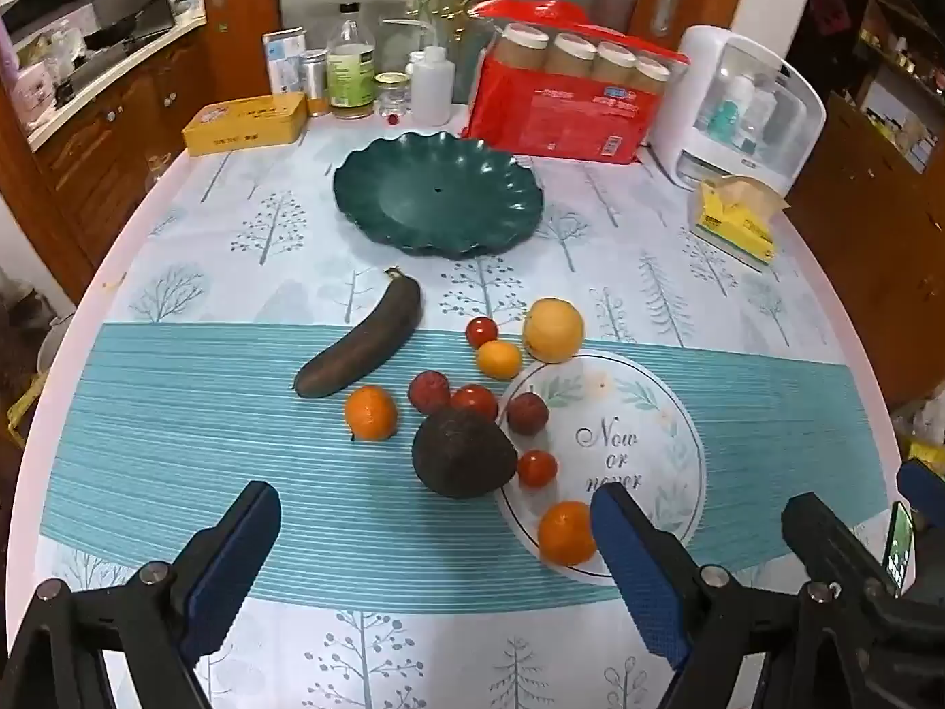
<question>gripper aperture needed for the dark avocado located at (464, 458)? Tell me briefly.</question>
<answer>Just about 5.9 cm.</answer>
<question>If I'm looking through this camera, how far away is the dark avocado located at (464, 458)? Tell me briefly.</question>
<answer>25.2 cm from the camera.</answer>
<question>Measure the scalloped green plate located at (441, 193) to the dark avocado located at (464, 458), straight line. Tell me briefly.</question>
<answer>32.7 cm</answer>
